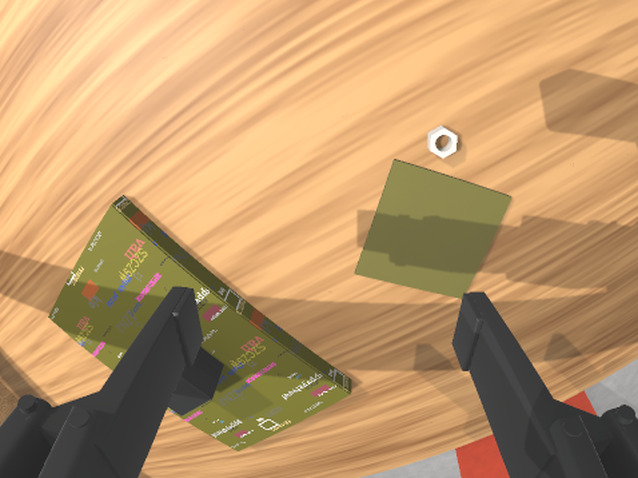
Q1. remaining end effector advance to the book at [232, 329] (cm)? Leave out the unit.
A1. 8.2

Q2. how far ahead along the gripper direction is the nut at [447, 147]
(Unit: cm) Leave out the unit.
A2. 8.3

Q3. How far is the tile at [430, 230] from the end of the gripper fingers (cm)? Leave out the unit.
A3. 10.1

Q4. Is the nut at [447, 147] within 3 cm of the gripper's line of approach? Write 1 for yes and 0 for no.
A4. 0

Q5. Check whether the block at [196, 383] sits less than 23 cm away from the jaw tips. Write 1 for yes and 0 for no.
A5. 1

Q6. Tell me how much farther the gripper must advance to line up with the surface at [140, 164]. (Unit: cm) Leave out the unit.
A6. 9.2

